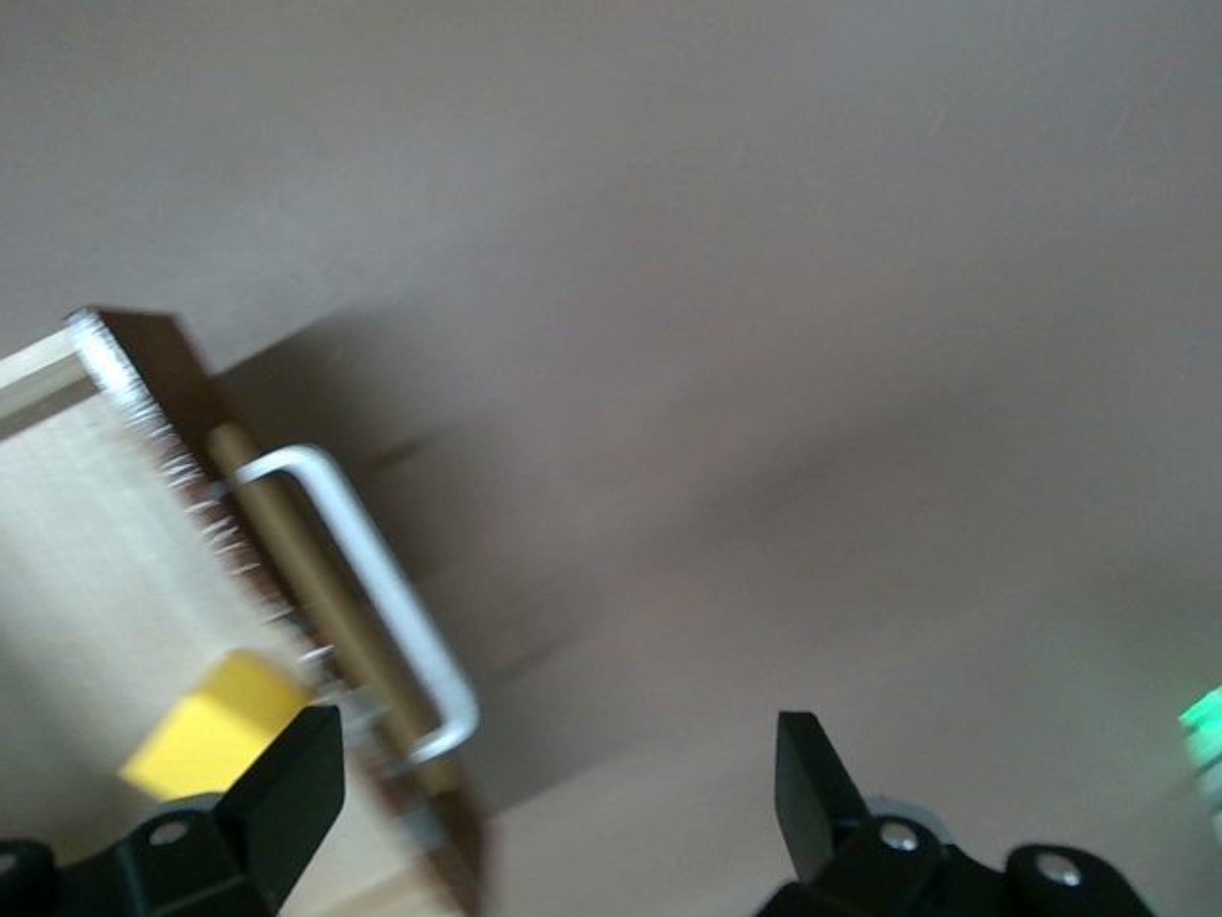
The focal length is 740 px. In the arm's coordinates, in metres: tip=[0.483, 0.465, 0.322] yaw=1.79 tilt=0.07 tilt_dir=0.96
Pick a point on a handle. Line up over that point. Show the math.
Handle: pixel (308, 463)
Where the gripper would land: (571, 471)
Gap right in the image ≈ -0.118 m
Gap up in the image ≈ 0.032 m
Image right, in the arm's axes = (cos(yaw), sin(yaw)) = (cos(1.79), sin(1.79)) = (-0.217, 0.976)
Image up, in the arm's axes = (-sin(yaw), cos(yaw)) = (-0.976, -0.217)
Move = gap right × image right + gap up × image up = -0.118 × (-0.217, 0.976) + 0.032 × (-0.976, -0.217) = (-0.006, -0.122) m
New position = tip + move = (0.483, 0.465) + (-0.006, -0.122) = (0.477, 0.343) m
Length of the move = √((-0.006)² + (-0.122)²) = 0.122 m
Lined up before the move (within 0.02 m)? 0.122 ≥ 0.02, so no
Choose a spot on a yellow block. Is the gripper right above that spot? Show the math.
Yellow block: pixel (214, 734)
Where the gripper would land: (571, 471)
Gap right in the image ≈ -0.164 m
Gap up in the image ≈ -0.088 m
Image right, in the arm's axes = (cos(yaw), sin(yaw)) = (cos(1.79), sin(1.79)) = (-0.217, 0.976)
Image up, in the arm's axes = (-sin(yaw), cos(yaw)) = (-0.976, -0.217)
Move = gap right × image right + gap up × image up = -0.164 × (-0.217, 0.976) + (-0.088) × (-0.976, -0.217) = (0.121, -0.141) m
New position = tip + move = (0.483, 0.465) + (0.121, -0.141) = (0.604, 0.324) m
Length of the move = √(0.121² + (-0.141)²) = 0.186 m
Lined up (within 0.02 m)? 0.186 ≥ 0.02, so no
